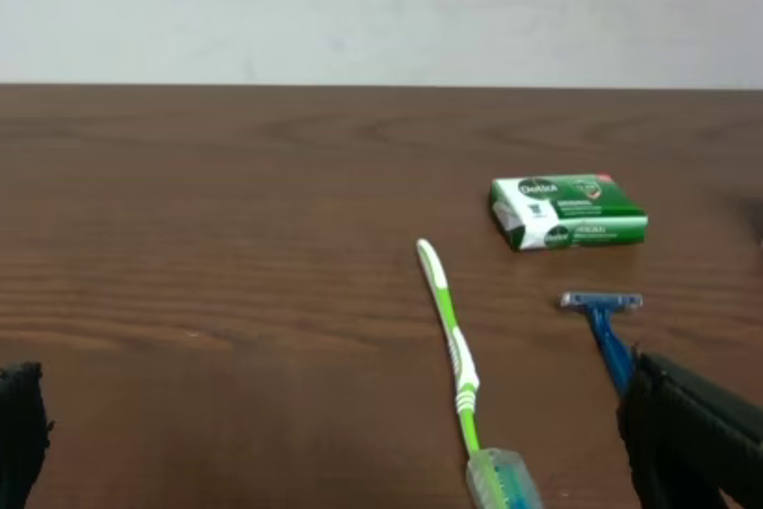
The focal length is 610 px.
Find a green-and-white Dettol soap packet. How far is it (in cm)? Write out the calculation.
Location: (559, 210)
Opposite edges: (495, 215), (638, 206)
Apparent span = sqrt((638 - 495)**2 + (215 - 206)**2) = 143 px
True span ~ 9.3 cm
Distance = focal length * true span / apparent span = 610 * 9.3 / 143 = 39.7 cm
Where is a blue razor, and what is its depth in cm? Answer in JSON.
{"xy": [596, 305], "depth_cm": 33.8}
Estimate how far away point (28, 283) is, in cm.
35.7
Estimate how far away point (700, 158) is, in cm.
50.5
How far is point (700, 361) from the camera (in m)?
0.316
